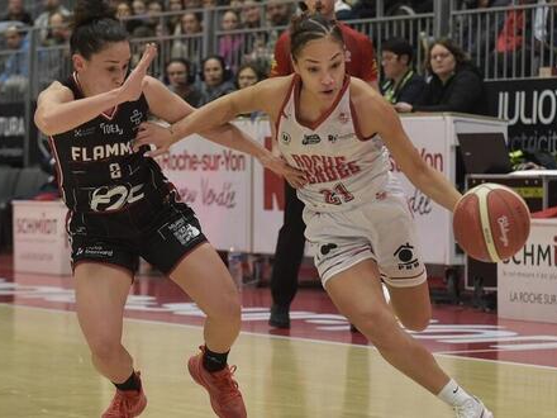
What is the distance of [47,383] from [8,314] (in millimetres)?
3767

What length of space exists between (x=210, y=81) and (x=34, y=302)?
3.21 metres

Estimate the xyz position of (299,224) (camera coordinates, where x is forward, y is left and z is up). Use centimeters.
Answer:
(909, -13, -10)

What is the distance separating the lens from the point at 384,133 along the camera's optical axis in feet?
18.3

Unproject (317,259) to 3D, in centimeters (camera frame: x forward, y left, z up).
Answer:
(579, -16, -20)

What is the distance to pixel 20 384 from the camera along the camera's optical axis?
7021mm

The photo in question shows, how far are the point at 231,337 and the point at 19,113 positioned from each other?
1353 centimetres

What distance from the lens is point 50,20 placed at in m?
19.0

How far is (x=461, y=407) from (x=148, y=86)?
1.78m

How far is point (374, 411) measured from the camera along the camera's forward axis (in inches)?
246

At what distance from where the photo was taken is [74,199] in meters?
5.71

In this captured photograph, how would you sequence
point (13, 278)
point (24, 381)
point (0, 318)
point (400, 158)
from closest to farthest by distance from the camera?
1. point (400, 158)
2. point (24, 381)
3. point (0, 318)
4. point (13, 278)

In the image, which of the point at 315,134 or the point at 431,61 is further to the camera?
the point at 431,61

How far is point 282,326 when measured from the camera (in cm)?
963

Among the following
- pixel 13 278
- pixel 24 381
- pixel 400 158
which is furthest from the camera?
pixel 13 278

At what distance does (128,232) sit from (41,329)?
4.19 m

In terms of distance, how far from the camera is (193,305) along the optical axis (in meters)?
11.4

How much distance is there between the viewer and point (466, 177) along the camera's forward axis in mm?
10781

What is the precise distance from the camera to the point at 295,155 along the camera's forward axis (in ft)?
18.9

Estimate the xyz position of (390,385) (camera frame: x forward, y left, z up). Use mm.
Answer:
(7023, -553, -871)

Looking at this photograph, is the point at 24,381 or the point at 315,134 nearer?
the point at 315,134

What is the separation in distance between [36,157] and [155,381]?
11758 mm

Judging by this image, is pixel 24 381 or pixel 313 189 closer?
pixel 313 189
